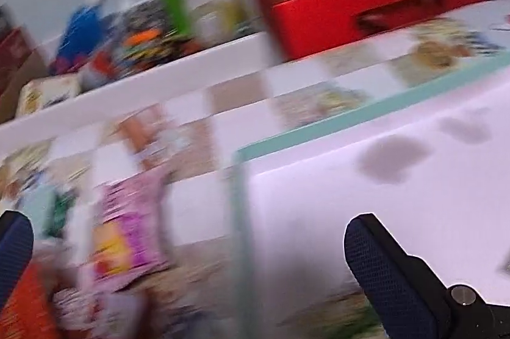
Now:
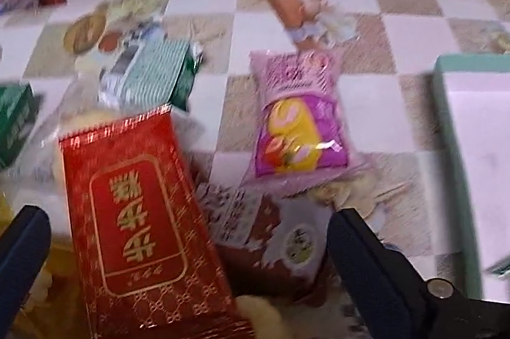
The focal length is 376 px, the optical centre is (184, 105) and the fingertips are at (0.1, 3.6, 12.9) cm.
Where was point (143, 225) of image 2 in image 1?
[15, 321]
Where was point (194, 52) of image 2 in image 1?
[62, 191]
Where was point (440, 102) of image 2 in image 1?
[241, 190]
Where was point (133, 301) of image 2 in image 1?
out of view
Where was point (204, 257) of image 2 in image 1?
[44, 336]
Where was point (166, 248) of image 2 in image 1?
[27, 333]
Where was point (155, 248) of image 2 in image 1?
[21, 334]
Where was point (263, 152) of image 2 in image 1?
[96, 263]
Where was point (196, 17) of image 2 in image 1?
[68, 159]
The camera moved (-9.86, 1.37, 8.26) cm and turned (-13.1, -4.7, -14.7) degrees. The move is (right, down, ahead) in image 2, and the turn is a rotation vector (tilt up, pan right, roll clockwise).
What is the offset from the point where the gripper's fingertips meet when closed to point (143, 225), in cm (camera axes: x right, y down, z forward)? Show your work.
Match in image 1: (15, 321)
Lens distortion: too large to triangulate
Estimated depth ≈ 13.9 cm
Right of the camera ≈ -1.6 cm
Down from the camera ≈ 4.6 cm
Offset = (right, down, depth) - fingertips = (-1.6, 4.6, 13.9) - (0.1, 3.6, 12.9) = (-1.7, 1.0, 1.0) cm
Between the fingers? maybe
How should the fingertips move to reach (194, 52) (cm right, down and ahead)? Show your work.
Match in image 1: (62, 191)
Lens distortion: too large to triangulate
Estimated depth ≈ 26.2 cm
Right of the camera = (x - centre x) · depth / focal length = (194 - 184) · 26.2 / 376 = 0.7 cm
Down from the camera = (y - centre y) · depth / focal length = (52 - 105) · 26.2 / 376 = -3.7 cm
Offset = (right, down, depth) - fingertips = (0.7, -3.7, 26.2) - (0.1, 3.6, 12.9) = (0.6, -7.3, 13.3) cm
Between the fingers? no
